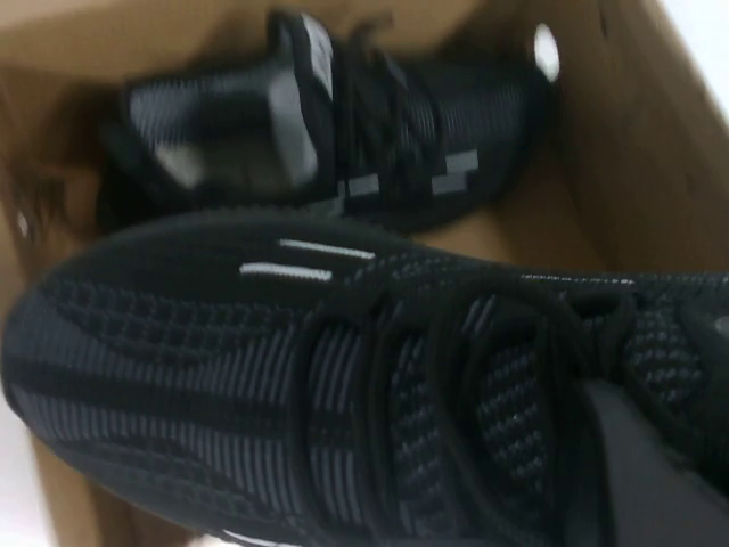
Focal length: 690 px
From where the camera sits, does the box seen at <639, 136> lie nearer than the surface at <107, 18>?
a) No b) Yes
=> a)
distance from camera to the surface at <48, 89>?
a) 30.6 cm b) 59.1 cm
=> a)
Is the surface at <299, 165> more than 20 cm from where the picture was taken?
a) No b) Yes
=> b)
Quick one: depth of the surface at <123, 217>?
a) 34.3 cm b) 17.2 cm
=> a)
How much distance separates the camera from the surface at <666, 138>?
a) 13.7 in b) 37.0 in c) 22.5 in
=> a)
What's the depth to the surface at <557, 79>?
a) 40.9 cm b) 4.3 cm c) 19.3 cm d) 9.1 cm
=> a)
